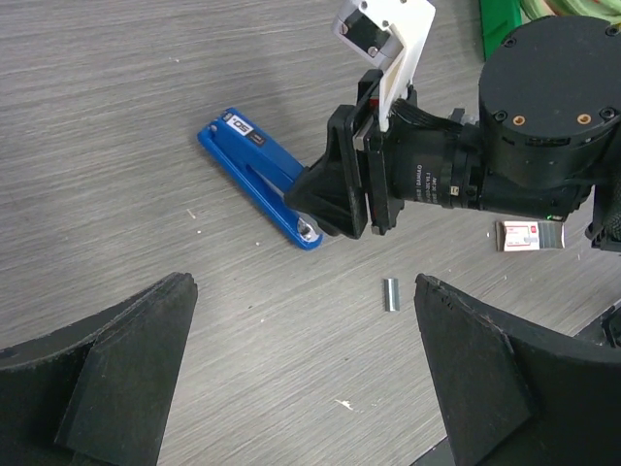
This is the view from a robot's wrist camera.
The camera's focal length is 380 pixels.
Input: Find which of the stapler at 254,174 and the white-and-red little box at 529,236 lies farther from the camera.
Output: the white-and-red little box
Input: Let me know the depth of the spot at 544,292. No need to be exact.
Output: approx. 52 cm
Input: does the spot at 393,138 sit further than 50 cm away from the lens
Output: no
Input: How much deeper does the spot at 218,83 sit in the image than the spot at 28,181? No need to be exact.
Output: approx. 7 cm
